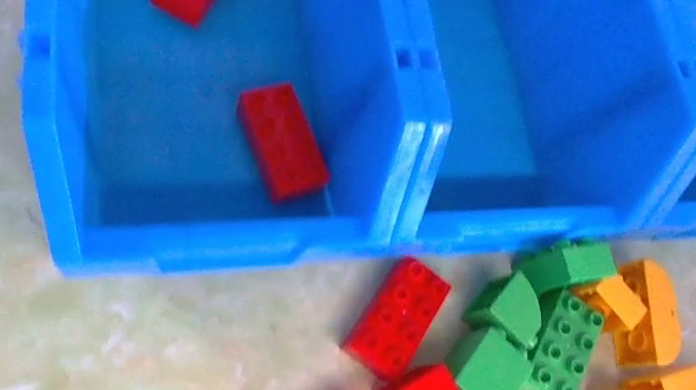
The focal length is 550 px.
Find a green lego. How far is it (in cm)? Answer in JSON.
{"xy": [505, 304], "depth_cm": 29.8}
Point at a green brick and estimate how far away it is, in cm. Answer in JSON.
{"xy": [490, 371], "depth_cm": 28.4}
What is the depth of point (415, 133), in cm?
22.3
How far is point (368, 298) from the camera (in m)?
0.31
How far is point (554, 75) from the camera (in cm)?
34.3
